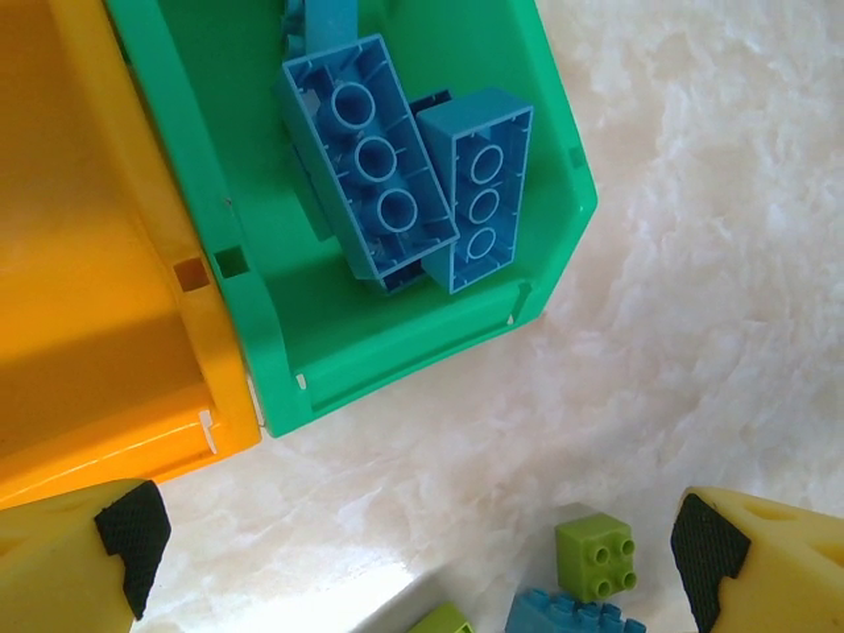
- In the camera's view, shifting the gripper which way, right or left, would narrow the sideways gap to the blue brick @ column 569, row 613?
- Right.
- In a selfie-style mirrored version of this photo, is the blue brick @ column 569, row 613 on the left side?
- Yes.
